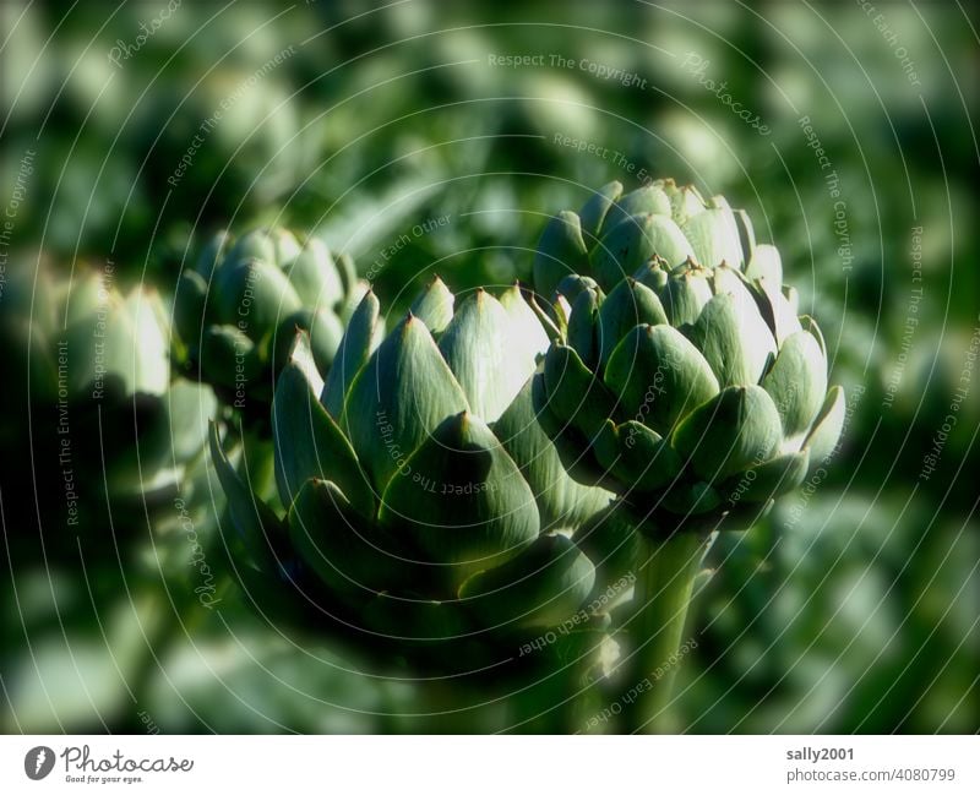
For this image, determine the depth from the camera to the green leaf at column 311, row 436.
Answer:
Close to 56.9 centimetres.
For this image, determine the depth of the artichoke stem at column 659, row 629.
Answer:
Close to 61.0 centimetres.
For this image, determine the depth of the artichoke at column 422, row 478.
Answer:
Close to 55.2 centimetres.
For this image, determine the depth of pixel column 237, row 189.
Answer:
Close to 78.9 centimetres.
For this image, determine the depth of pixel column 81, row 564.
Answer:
Close to 70.4 centimetres.
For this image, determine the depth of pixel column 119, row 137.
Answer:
Close to 78.7 centimetres.
